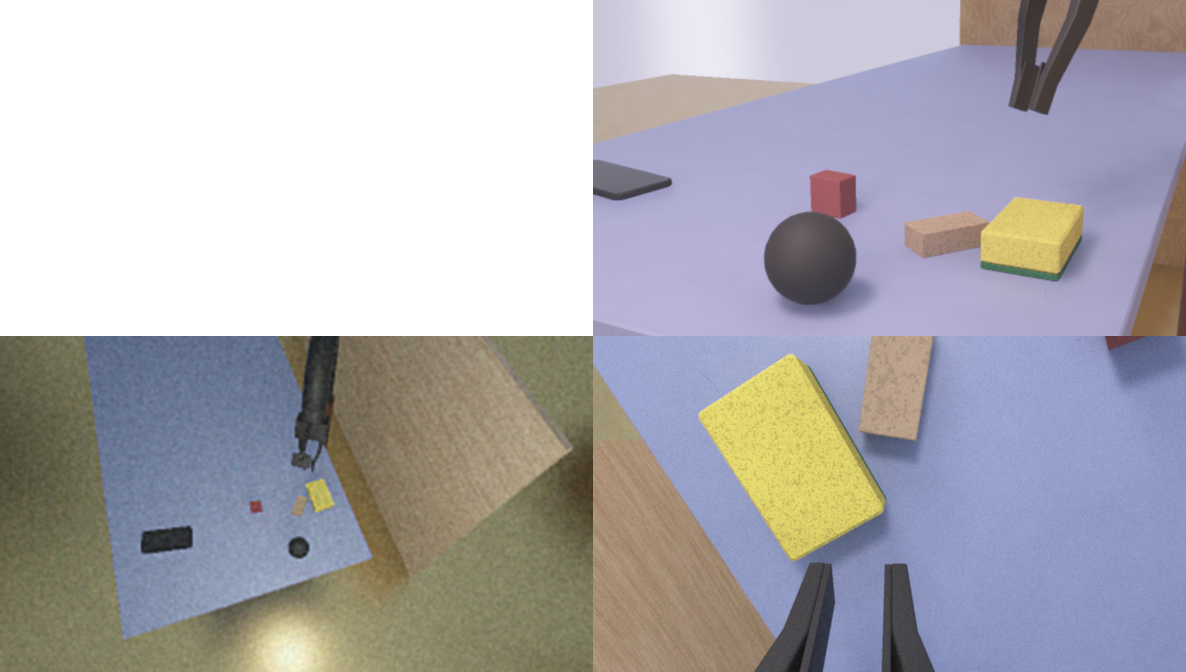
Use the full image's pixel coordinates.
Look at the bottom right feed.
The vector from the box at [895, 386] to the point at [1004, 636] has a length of 7.1 in.
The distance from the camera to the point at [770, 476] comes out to 7.9 in.
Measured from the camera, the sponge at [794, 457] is 7.8 in away.
